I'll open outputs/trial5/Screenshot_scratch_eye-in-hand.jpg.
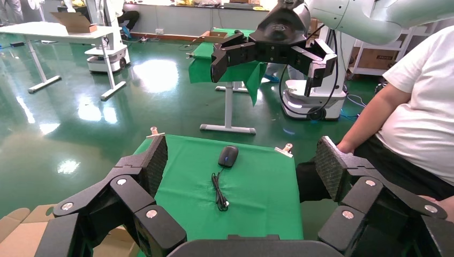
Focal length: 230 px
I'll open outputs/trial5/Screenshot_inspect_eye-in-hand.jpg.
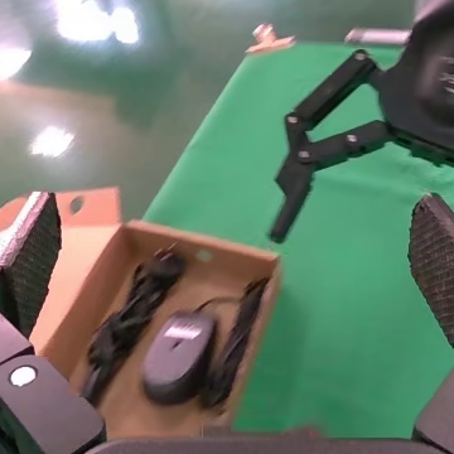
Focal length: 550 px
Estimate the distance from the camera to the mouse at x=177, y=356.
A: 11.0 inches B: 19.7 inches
B: 19.7 inches
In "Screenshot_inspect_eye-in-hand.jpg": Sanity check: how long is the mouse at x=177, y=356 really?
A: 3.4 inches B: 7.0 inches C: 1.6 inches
A: 3.4 inches
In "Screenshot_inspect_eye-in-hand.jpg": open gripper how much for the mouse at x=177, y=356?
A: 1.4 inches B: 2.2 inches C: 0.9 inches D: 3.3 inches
B: 2.2 inches
